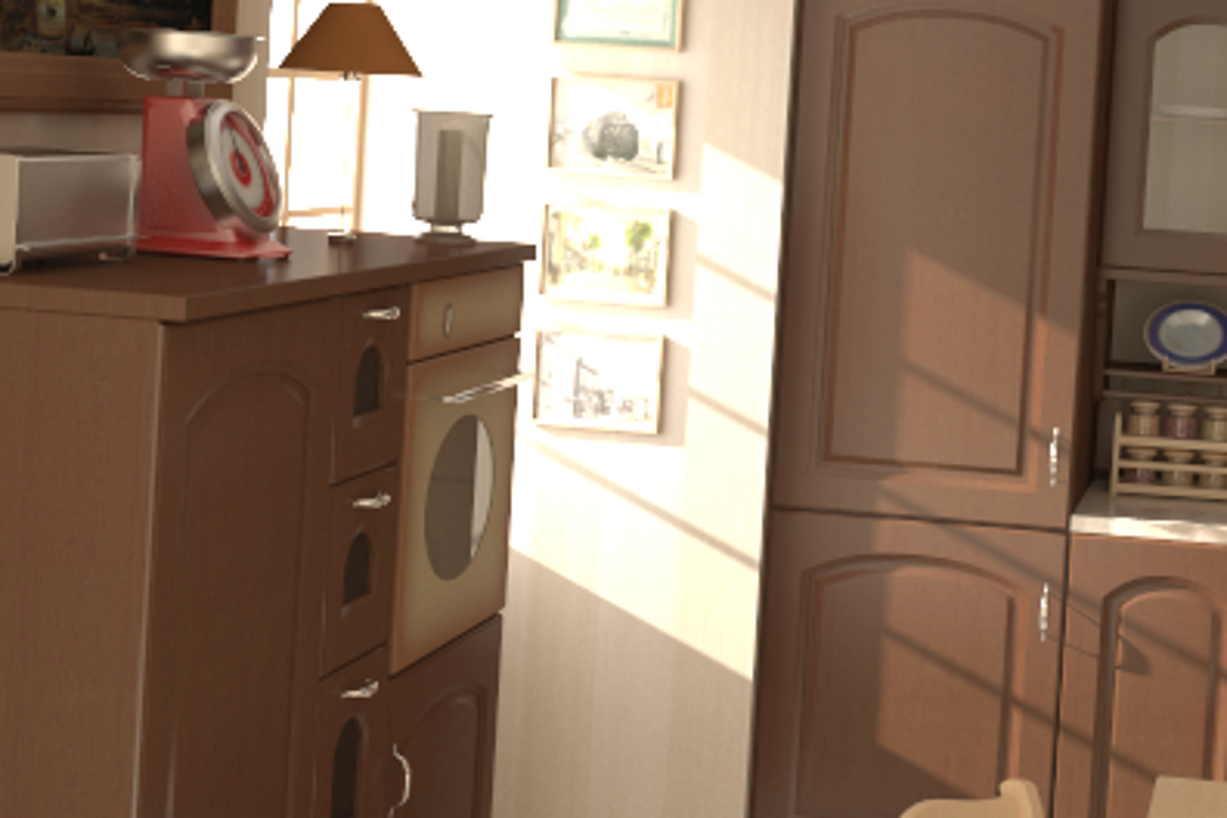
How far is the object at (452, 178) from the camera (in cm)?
464.4
